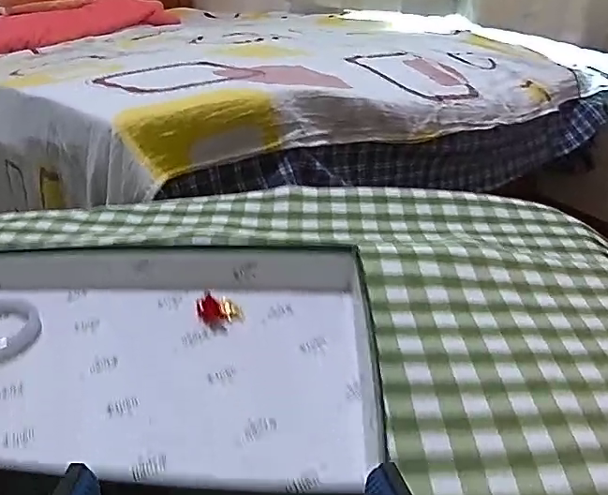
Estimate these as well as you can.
Prompt: What's the camera depth reading for point column 0, row 261?
1: 0.395 m 2: 0.834 m 3: 0.188 m 4: 1.757 m
Response: 1: 0.395 m

Prompt: how far away is point column 431, row 257 from the camera in this shot
1: 0.301 m 2: 0.206 m 3: 0.439 m
Response: 3: 0.439 m

Prompt: Taking point column 424, row 71 as the closer one, how much farther is point column 302, row 42?
1: 0.637 m 2: 0.216 m 3: 0.371 m
Response: 2: 0.216 m

Prompt: Depth estimate for point column 418, row 327, please.
1: 0.369 m 2: 0.199 m 3: 0.108 m 4: 0.683 m
Response: 1: 0.369 m

Prompt: what depth is point column 135, row 76 at
1: 0.889 m 2: 0.217 m 3: 0.439 m 4: 0.107 m
Response: 1: 0.889 m

Prompt: Distance of point column 262, row 129 from the lens?
1: 2.925 m 2: 0.734 m 3: 5.838 m 4: 1.466 m
Response: 2: 0.734 m

